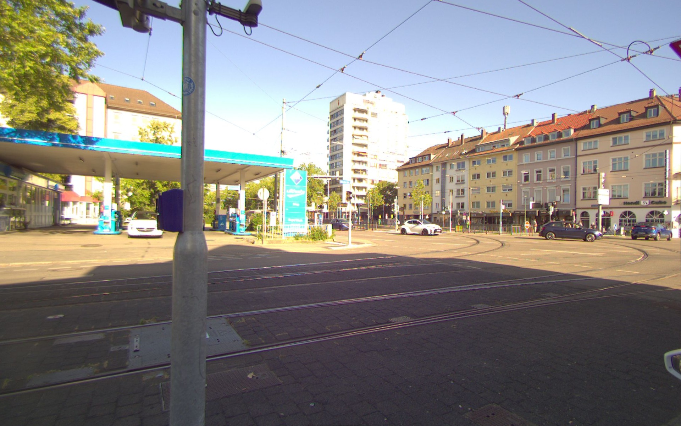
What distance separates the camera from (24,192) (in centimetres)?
2591

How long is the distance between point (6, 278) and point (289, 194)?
43.8 ft

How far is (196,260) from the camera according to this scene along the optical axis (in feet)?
35.7

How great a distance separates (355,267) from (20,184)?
92.4 ft

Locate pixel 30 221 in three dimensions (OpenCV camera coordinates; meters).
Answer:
(-24.60, 0.42, 27.50)

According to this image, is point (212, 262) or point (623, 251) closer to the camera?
point (212, 262)

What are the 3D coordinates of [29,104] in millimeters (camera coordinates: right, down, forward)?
(-13970, -4774, 15574)

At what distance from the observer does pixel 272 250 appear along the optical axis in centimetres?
1493

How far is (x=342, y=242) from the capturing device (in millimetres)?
18630

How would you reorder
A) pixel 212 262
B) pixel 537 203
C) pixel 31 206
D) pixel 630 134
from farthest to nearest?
pixel 537 203 > pixel 630 134 > pixel 31 206 > pixel 212 262

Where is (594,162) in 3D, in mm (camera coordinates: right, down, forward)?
(37729, -7704, 52434)

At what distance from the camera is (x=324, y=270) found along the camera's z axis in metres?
8.61

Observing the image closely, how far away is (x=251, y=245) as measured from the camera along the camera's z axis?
1588 cm

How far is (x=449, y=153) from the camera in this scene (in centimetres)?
7723

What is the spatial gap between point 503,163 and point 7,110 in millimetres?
74404

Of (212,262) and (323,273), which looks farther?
(212,262)

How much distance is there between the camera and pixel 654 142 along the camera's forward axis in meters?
46.3

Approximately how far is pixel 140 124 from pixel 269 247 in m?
51.5

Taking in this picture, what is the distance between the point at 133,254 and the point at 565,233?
89.7ft

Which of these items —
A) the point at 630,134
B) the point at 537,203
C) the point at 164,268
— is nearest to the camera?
the point at 164,268

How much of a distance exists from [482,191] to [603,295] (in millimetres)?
67365

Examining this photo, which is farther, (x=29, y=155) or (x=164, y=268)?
(x=29, y=155)

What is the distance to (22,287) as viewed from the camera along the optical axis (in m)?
6.27
